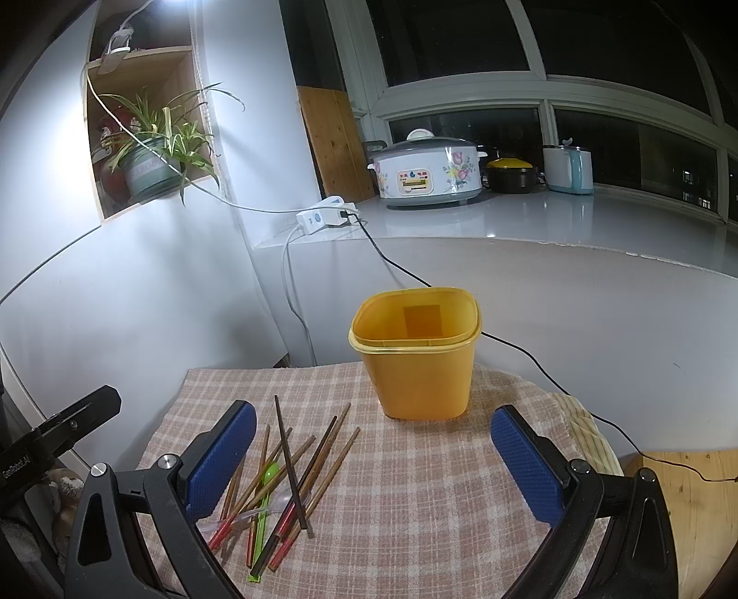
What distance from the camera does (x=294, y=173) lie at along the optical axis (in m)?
0.705

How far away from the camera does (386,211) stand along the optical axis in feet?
2.162

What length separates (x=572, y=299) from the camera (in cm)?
33.5

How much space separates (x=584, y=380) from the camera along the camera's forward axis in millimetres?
376

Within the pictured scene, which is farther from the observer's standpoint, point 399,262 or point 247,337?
point 247,337

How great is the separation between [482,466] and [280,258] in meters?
0.553

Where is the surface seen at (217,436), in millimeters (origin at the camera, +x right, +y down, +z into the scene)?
(-52, 39, 79)

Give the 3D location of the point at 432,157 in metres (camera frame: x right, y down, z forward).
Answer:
(0.129, -0.342, 0.521)

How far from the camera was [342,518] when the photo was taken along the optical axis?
25.1cm

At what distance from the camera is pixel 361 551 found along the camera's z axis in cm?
21.3

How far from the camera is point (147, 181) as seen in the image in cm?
36.9

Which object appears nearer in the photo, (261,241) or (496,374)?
(496,374)

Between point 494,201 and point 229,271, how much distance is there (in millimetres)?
657

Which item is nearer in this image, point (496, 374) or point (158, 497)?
point (158, 497)

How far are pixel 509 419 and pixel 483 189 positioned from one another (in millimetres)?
896

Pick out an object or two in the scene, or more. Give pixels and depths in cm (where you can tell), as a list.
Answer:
- checked cloth [415, 507]: 24.9 cm
- power strip [322, 214]: 59.1 cm
- black cable [541, 369]
- rice cooker [427, 173]: 53.9 cm
- potted plant [156, 152]

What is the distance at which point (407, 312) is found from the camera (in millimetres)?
380

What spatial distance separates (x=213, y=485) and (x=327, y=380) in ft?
1.288
